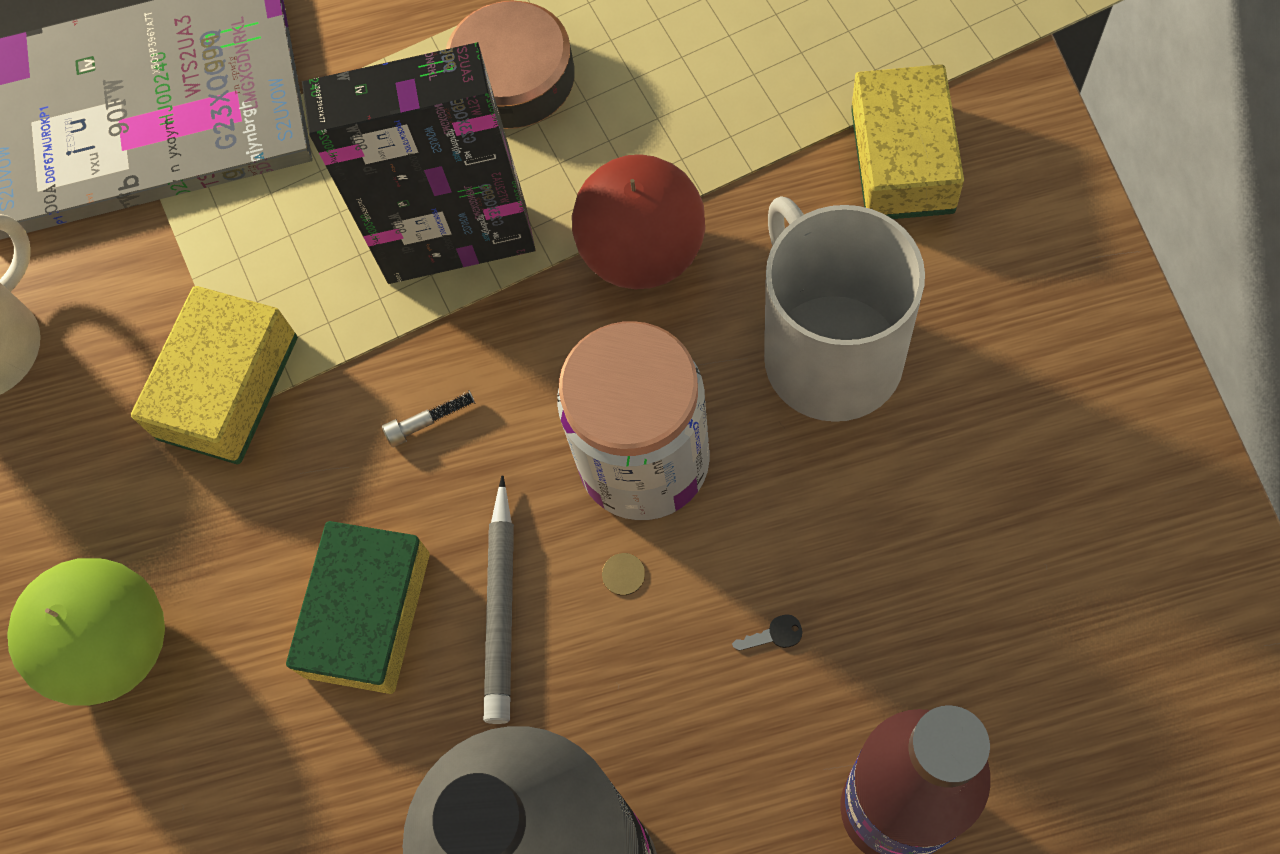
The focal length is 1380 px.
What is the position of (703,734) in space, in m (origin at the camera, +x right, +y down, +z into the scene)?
(0.036, 0.175, 0.783)

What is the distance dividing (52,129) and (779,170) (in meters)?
0.501

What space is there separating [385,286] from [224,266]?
0.367ft

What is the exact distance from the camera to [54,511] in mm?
864

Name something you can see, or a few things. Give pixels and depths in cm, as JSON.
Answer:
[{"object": "sponge", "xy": [907, 141], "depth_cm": 86.6}, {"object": "can", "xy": [521, 58], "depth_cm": 91.8}]

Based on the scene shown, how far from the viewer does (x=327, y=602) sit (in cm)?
79.3

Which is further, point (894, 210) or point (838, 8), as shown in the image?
point (838, 8)

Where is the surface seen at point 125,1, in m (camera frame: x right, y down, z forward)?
(-0.734, -0.607, 1.965)

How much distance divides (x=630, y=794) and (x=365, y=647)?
171mm

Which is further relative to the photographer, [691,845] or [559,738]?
[691,845]

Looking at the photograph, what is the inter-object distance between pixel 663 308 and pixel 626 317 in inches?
0.96

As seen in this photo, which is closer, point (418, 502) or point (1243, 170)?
point (418, 502)

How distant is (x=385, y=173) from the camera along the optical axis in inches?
31.01

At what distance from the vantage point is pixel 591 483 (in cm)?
79.7

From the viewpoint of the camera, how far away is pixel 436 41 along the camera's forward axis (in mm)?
971

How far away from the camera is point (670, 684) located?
2.606 feet

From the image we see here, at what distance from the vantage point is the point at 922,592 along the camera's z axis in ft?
2.635

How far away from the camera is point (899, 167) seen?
2.820 feet
